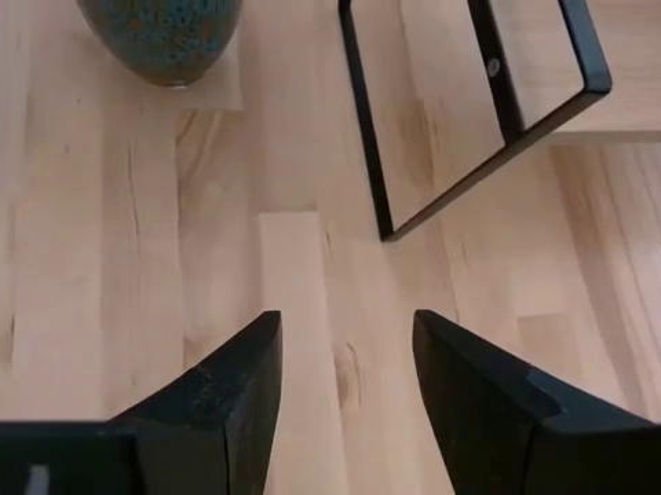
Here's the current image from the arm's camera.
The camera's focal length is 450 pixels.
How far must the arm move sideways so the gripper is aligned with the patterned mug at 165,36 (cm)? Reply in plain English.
That's 8.8 centimeters to the left.

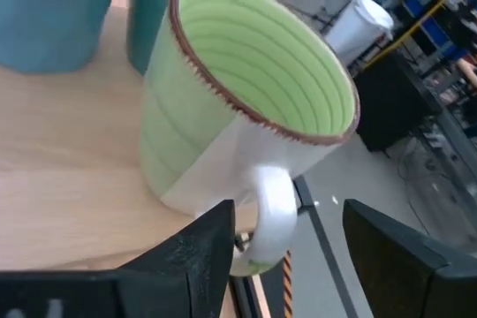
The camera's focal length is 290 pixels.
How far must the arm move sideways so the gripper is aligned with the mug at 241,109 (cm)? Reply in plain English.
That's 1.8 centimeters to the left.

